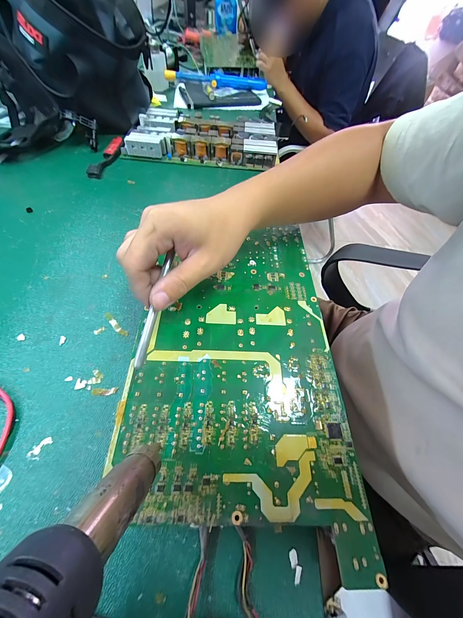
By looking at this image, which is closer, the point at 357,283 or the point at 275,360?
the point at 275,360

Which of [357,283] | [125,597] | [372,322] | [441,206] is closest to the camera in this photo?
[125,597]

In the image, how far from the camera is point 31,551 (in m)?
0.076

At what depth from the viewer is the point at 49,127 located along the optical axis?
1.526 feet

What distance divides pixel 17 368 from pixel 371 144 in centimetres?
46.1

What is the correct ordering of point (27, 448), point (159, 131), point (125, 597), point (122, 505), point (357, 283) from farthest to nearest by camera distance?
point (357, 283)
point (159, 131)
point (27, 448)
point (125, 597)
point (122, 505)

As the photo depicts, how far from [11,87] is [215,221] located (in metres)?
0.602

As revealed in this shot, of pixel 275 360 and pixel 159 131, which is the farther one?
pixel 159 131

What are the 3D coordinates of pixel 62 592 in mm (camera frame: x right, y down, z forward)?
(-51, 86, 71)

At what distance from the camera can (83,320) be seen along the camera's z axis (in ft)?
0.921

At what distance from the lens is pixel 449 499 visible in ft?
0.636

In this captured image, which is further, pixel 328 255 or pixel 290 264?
pixel 328 255

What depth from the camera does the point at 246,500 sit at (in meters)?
0.171

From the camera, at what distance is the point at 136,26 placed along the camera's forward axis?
0.444 metres

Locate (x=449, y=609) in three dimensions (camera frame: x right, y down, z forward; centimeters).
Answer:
(24.5, 33.7, 26.4)

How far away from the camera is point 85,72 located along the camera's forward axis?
1.416ft

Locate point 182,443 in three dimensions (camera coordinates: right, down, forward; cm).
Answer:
(-3.9, 10.7, 18.7)

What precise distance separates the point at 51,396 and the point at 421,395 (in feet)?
1.247

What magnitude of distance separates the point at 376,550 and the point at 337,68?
1.123 meters

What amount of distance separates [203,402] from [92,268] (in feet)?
0.819

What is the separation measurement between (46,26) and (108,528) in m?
0.673

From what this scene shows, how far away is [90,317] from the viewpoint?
0.284 m

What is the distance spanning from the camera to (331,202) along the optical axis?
28.6 centimetres
